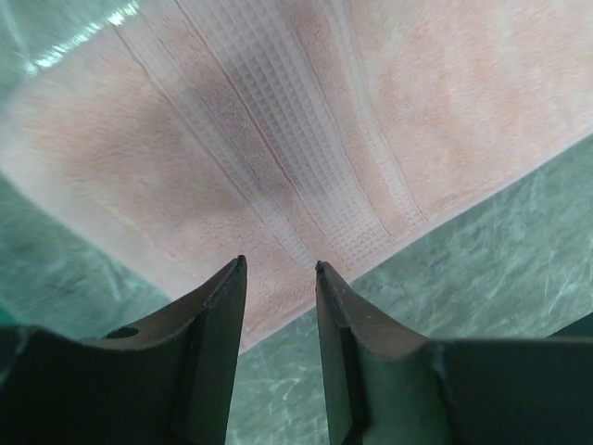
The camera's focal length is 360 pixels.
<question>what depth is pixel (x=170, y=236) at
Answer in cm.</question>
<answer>~18.7 cm.</answer>
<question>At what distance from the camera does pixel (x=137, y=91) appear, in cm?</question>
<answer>~15.2 cm.</answer>
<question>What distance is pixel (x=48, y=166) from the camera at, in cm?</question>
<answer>~15.6 cm.</answer>
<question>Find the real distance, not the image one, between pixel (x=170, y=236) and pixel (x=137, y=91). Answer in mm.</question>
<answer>~72 mm.</answer>
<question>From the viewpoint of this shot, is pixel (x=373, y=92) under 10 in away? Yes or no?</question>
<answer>Yes.</answer>
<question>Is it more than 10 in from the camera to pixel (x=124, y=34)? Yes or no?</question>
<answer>No.</answer>
